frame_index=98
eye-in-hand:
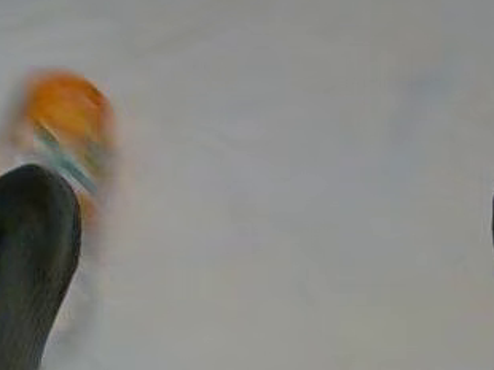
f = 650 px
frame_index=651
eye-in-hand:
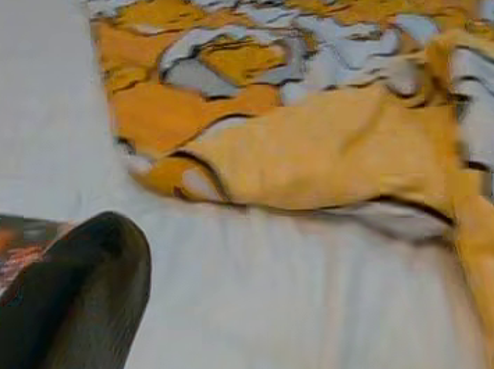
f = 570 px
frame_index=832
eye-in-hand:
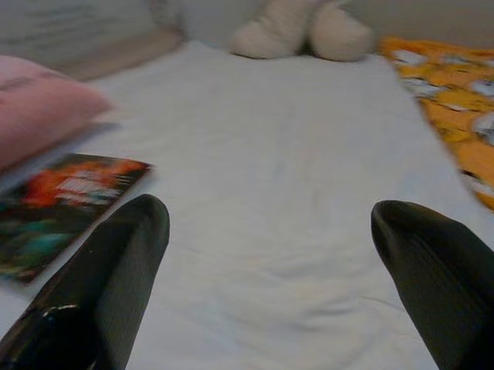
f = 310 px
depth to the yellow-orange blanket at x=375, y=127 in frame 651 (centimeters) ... 42.1
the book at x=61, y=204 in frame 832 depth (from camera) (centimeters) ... 34.6
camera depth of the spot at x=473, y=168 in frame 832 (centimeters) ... 43.3
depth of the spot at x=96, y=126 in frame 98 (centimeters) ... 36.2
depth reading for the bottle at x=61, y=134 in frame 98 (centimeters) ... 33.8
